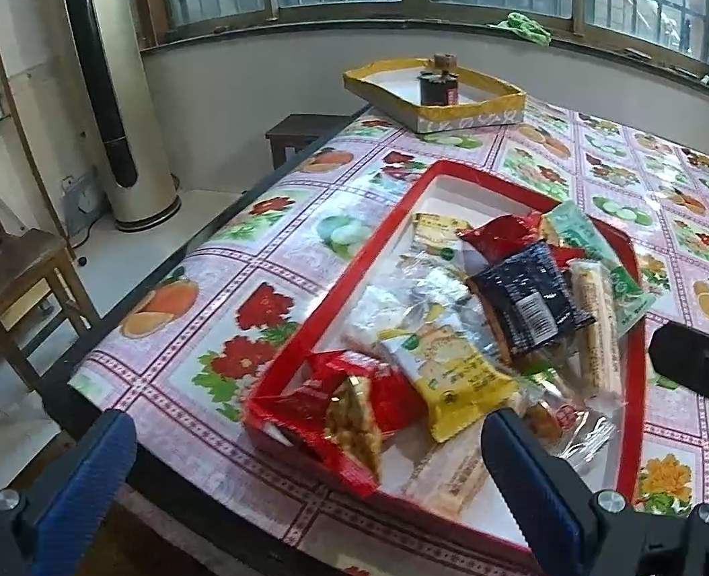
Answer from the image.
### Could you estimate how far the surface at <479, 133> is from the camera?
(A) 0.495 m
(B) 0.083 m
(C) 0.273 m
(D) 0.150 m
(A) 0.495 m

### what is the distance from camera to the surface at <130, 207> minus the distance to the surface at <448, 529>
(A) 2.366 m
(B) 1.621 m
(C) 1.110 m
(D) 0.761 m
(B) 1.621 m

### The surface at <56, 209> further away than the surface at <31, 249>?
(A) No
(B) Yes
(B) Yes

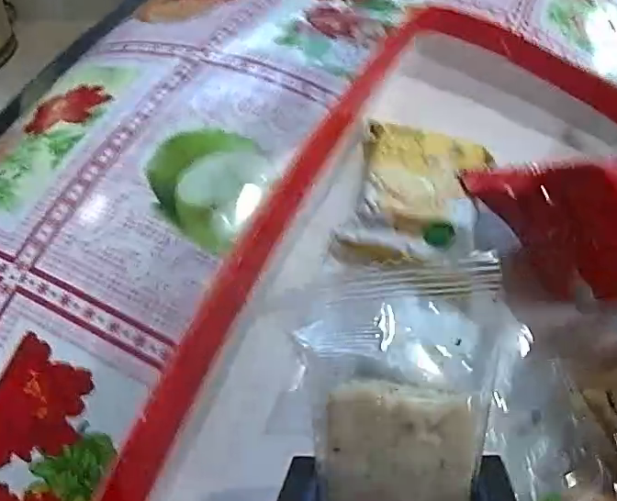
### Could you estimate how far the surface at <527, 314> is from the camera?
(A) 0.263 m
(B) 0.074 m
(C) 0.172 m
(D) 0.113 m
(C) 0.172 m

### what is the distance from camera to the surface at <193, 77> minus the distance to the surface at <34, 274>
(A) 0.057 m
(B) 0.029 m
(C) 0.112 m
(A) 0.057 m

### The surface at <109, 147> further away than the surface at <584, 193>?
(A) No
(B) Yes
(B) Yes

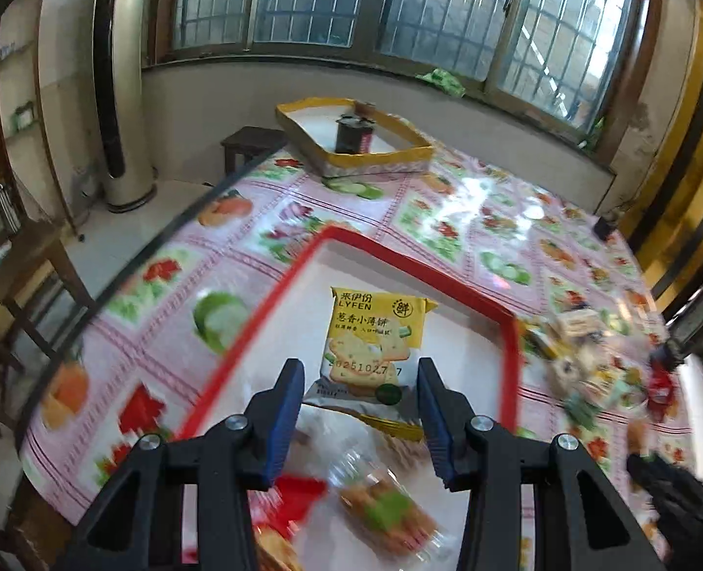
### Could you estimate how far the surface at <297, 294> is from the camera?
(A) 0.237 m
(B) 0.508 m
(C) 1.088 m
(A) 0.237 m

### The surface at <454, 57> further away than the surface at <502, 296>?
(A) Yes
(B) No
(A) Yes

